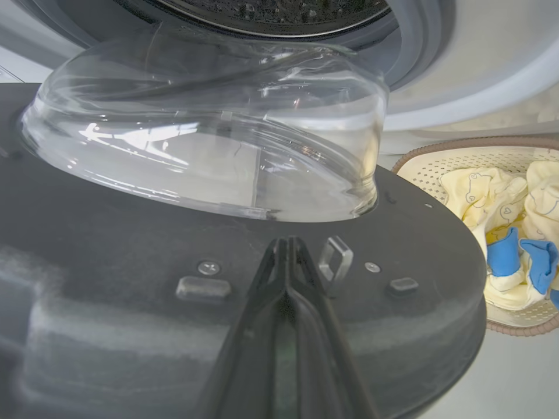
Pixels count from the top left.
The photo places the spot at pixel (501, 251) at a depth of 36.9 cm.
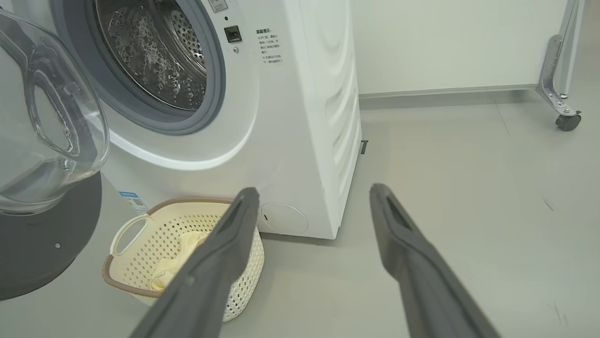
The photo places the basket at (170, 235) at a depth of 69.4 cm.
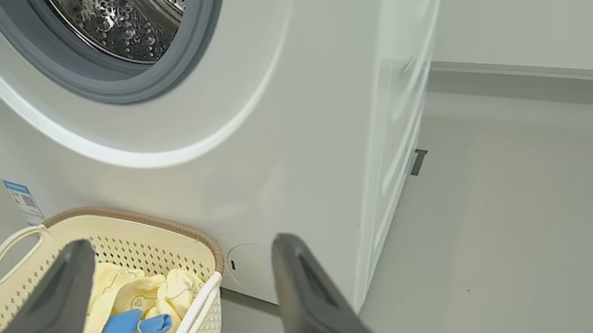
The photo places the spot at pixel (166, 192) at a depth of 53.2 cm.
